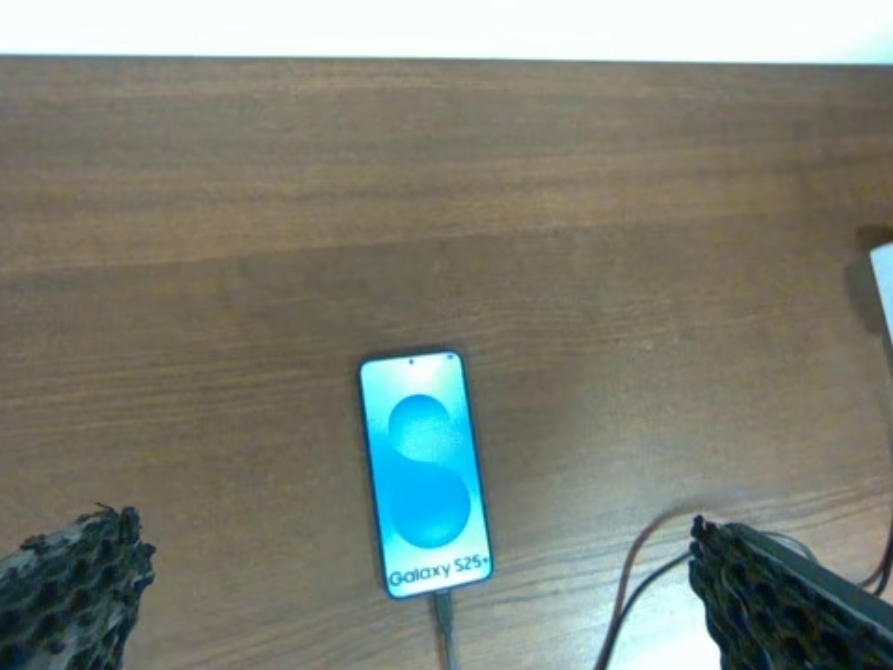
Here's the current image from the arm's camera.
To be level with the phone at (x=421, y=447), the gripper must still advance 10.5 inches.
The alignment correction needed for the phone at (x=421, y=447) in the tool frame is 0.3 inches to the left and 7.0 inches down.
